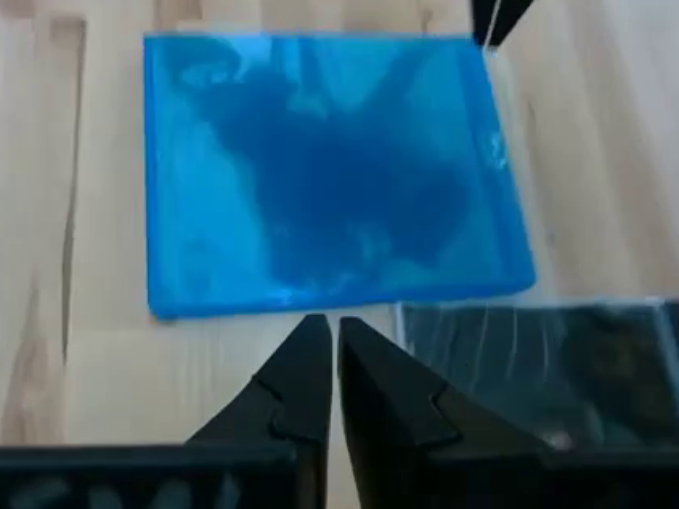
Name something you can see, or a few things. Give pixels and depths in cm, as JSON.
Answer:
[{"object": "grey jewel case", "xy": [561, 376], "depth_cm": 24.2}]

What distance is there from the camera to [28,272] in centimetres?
20.4

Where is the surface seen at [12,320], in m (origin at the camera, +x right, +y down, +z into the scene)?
(-0.132, 0.027, 0.198)

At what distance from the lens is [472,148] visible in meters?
0.258

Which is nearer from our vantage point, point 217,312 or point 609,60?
point 217,312

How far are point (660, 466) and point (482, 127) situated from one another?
0.794 ft

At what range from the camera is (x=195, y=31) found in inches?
10.02

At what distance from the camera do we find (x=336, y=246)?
0.230m

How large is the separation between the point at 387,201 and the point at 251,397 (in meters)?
0.181

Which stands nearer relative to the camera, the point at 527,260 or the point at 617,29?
the point at 527,260

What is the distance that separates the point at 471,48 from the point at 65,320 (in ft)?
0.770

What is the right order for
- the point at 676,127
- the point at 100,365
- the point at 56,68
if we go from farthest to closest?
the point at 676,127, the point at 56,68, the point at 100,365

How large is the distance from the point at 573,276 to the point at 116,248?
21.3 cm

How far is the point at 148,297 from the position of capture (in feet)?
0.685

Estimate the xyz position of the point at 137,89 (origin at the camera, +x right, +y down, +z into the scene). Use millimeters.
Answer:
(-97, -79, 238)

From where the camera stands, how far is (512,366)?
0.238 m

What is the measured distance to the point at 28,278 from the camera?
204 millimetres

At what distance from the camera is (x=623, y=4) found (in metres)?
0.323
